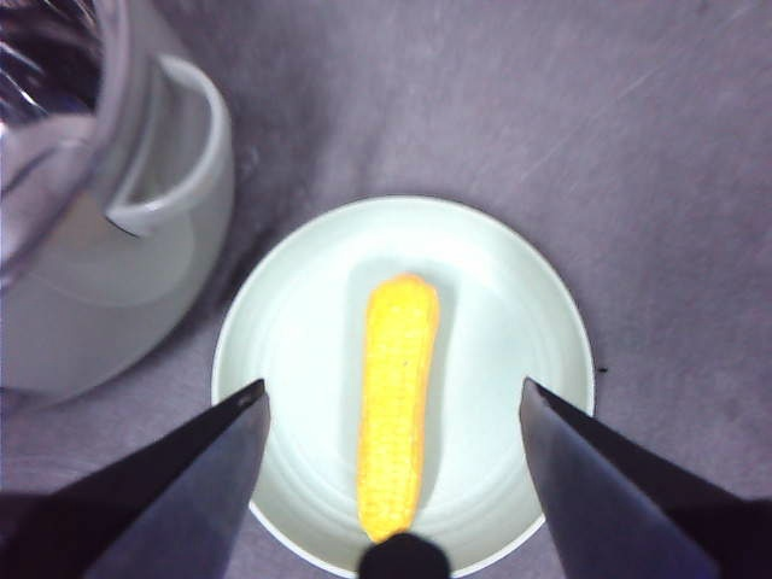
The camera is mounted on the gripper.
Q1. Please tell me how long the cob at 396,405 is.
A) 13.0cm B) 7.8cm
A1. A

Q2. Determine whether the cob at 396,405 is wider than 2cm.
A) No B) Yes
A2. B

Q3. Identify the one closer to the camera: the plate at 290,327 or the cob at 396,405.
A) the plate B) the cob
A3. B

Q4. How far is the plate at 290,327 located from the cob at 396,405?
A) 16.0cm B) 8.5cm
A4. B

